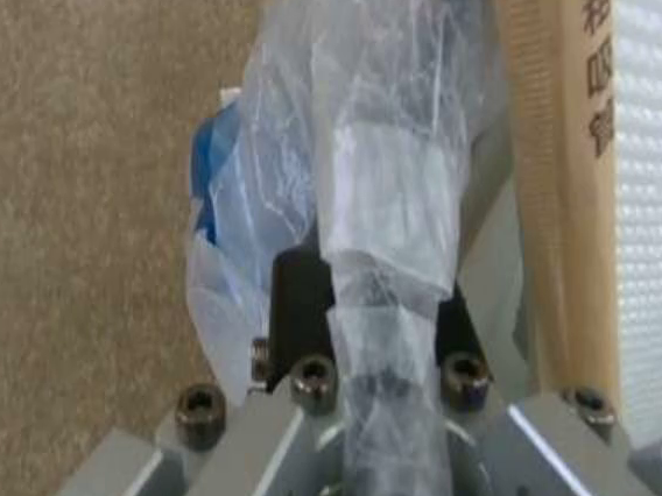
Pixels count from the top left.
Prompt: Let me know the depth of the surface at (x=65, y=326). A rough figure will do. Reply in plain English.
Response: It's about 35cm away.

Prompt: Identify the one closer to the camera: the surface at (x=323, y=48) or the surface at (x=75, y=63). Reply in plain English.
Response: The nearer one is the surface at (x=323, y=48).

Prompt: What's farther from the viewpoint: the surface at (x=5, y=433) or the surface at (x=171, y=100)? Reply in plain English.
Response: Probably the surface at (x=171, y=100).

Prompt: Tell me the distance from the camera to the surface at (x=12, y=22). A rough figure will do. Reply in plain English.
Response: Depth: 40cm.

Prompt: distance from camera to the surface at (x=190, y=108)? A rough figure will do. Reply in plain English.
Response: The surface at (x=190, y=108) sits about 41cm away.

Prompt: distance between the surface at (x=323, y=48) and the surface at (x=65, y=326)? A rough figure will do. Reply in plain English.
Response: It's about 30cm.

